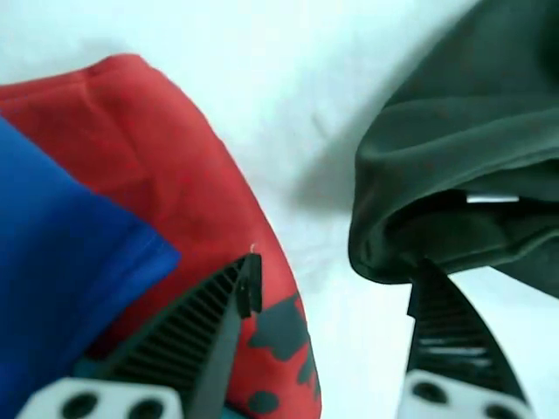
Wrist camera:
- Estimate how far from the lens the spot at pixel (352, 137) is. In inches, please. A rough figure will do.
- 5 inches
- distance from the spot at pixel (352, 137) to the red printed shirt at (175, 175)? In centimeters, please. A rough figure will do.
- 6 centimeters
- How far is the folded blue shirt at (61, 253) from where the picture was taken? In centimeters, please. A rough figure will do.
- 14 centimeters
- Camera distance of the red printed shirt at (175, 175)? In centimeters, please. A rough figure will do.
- 14 centimeters
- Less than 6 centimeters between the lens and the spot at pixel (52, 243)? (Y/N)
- N
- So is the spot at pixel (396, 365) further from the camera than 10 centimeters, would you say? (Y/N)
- Y
